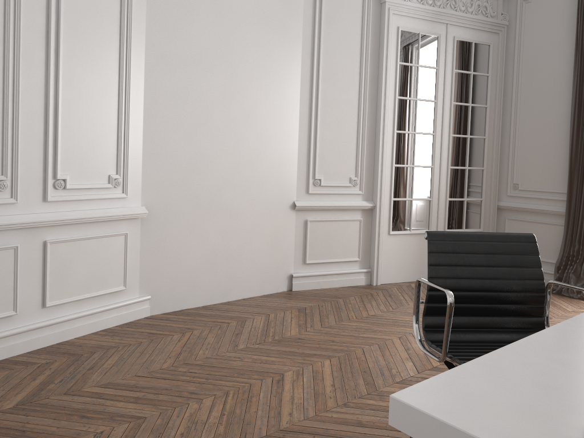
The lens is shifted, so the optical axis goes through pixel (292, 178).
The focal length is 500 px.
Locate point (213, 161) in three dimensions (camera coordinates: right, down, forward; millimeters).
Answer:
(-628, -135, 4008)

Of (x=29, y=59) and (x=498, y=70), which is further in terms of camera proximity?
(x=498, y=70)

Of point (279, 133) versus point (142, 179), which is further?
point (279, 133)

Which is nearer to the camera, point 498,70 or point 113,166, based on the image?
point 113,166

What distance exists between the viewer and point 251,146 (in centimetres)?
424

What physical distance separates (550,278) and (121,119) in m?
4.39

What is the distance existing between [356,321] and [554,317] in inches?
65.0

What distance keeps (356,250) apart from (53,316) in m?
2.74

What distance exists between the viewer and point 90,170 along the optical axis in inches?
130

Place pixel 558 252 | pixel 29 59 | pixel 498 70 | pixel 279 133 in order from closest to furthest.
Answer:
1. pixel 29 59
2. pixel 279 133
3. pixel 558 252
4. pixel 498 70

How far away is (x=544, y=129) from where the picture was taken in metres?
5.21

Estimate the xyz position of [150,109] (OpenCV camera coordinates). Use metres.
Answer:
(-1.02, -0.49, 3.65)

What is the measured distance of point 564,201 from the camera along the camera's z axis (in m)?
5.07

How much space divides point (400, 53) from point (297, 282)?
2411 mm

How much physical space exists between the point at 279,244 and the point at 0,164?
235 cm

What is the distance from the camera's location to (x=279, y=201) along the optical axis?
4467 millimetres

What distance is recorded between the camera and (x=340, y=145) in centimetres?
475

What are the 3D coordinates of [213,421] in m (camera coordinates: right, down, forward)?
(-0.35, 1.10, 2.28)

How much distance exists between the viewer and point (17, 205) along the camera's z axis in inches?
115

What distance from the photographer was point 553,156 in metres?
5.15

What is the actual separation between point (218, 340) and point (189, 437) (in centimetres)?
114

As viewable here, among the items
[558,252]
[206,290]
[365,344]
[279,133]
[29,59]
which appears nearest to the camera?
[29,59]

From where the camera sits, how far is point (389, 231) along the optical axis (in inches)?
195
